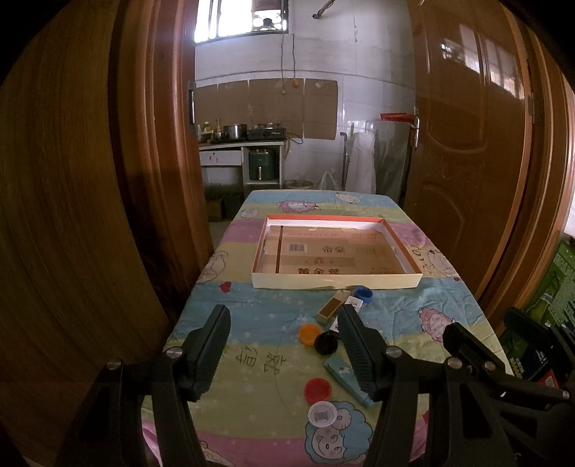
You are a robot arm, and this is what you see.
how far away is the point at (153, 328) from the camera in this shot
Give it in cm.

Close to 25.8 centimetres.

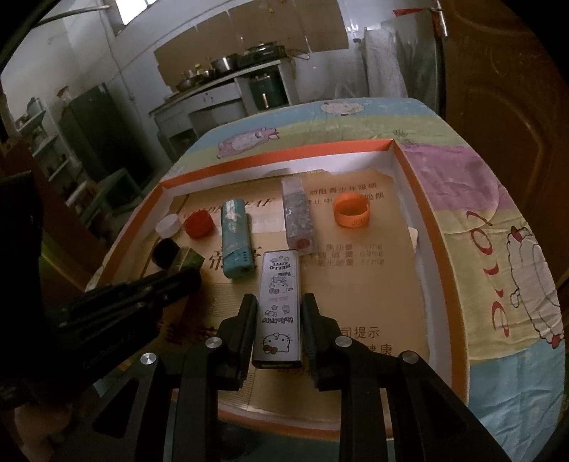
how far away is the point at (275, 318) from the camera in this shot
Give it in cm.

Close to 11.3 centimetres.

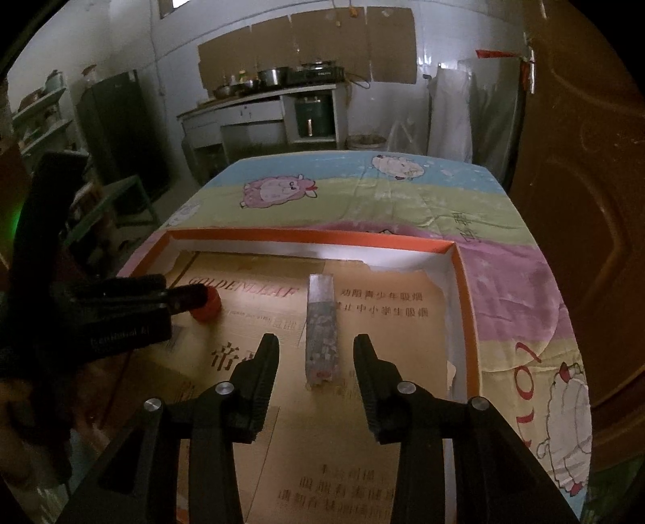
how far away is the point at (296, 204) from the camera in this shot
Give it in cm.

Close to 31.1 centimetres.

